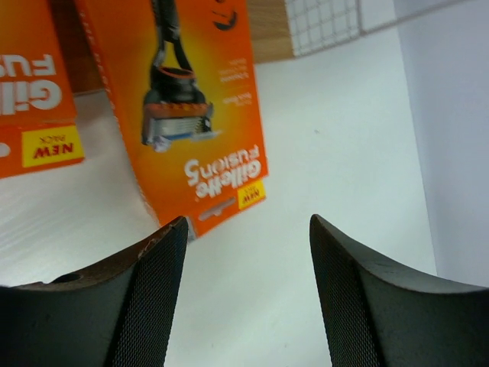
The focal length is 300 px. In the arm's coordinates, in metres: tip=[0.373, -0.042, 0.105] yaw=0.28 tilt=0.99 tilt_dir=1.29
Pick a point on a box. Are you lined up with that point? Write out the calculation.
Box: at (173, 59)
Spot straight below the gripper: (182, 205)
Gap right in the picture ≈ -0.009 m
Gap up in the picture ≈ 0.091 m
Picture right, in the arm's axes = (cos(yaw), sin(yaw)) = (cos(0.28), sin(0.28)) = (0.961, 0.276)
Picture up, in the arm's axes = (-sin(yaw), cos(yaw)) = (-0.276, 0.961)
Move = gap right × picture right + gap up × picture up = -0.009 × (0.961, 0.276) + 0.091 × (-0.276, 0.961) = (-0.034, 0.085) m
New position = tip + move = (0.373, -0.042) + (-0.034, 0.085) = (0.339, 0.043) m
Distance to move = √((-0.034)² + 0.085²) = 0.092 m
Lined up (within 0.02 m)? 0.092 ≥ 0.02, so no
